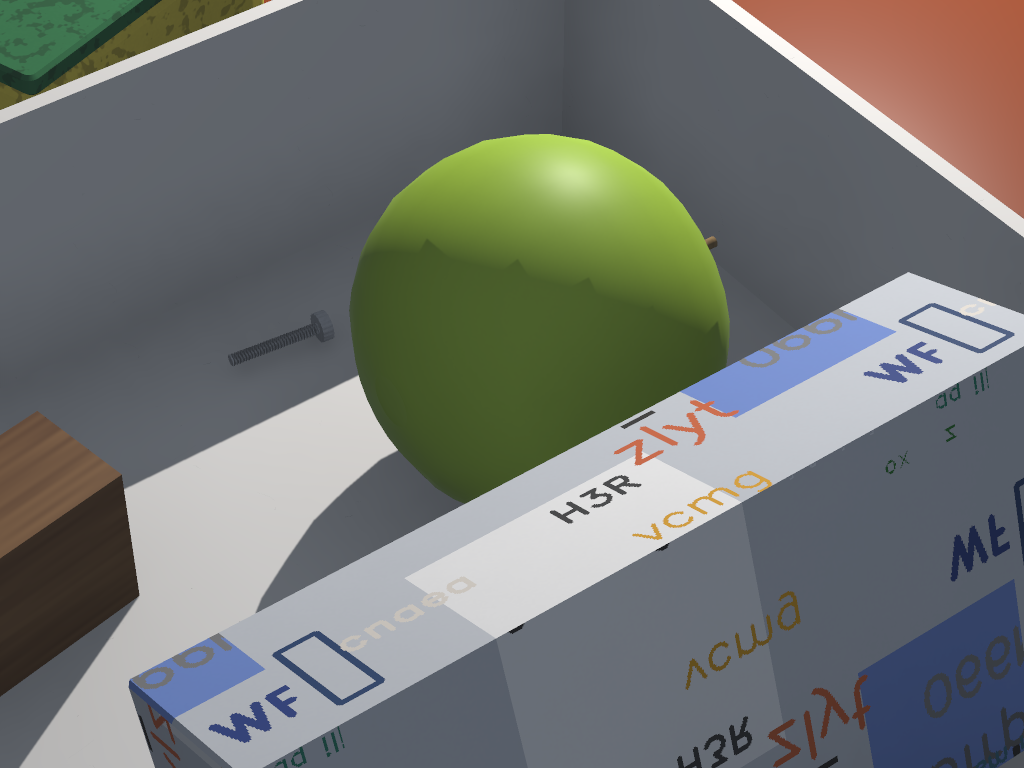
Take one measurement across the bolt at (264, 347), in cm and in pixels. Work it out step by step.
Physical size ≈ 2.5 cm
Opposite edges: (229, 361), (331, 322)
Apparent size = √((331 − 229)² + (361 − 322)²) = 109 px
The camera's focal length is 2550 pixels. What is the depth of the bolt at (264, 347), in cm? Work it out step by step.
Depth = focal length × physical size / apparent size = 2550 × 2.5 / 109 = 58.5 cm
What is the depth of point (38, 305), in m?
0.579
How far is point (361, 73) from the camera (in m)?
0.598
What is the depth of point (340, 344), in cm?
59.7
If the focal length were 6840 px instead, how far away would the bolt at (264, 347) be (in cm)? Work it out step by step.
Depth = focal length × physical size / apparent size = 6840 × 2.5 / 109 = 156.9 cm
